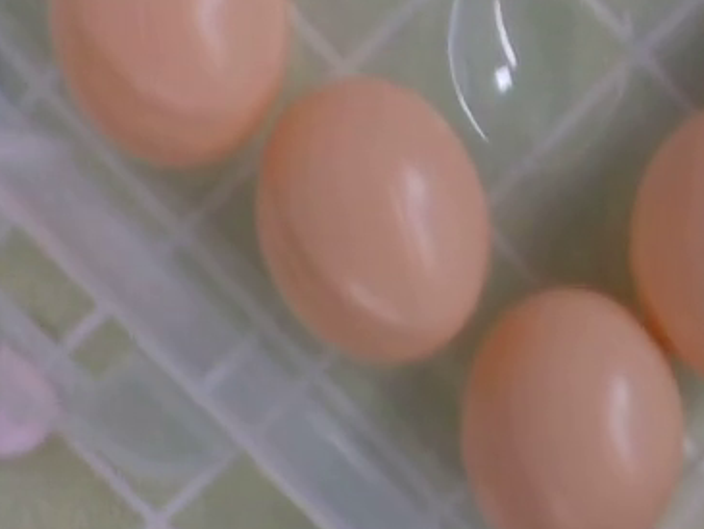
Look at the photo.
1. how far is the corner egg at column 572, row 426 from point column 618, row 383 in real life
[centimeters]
Approximately 1.2 cm
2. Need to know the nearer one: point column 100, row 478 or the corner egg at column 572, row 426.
The corner egg at column 572, row 426
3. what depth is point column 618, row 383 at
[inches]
Approximately 8.6 in
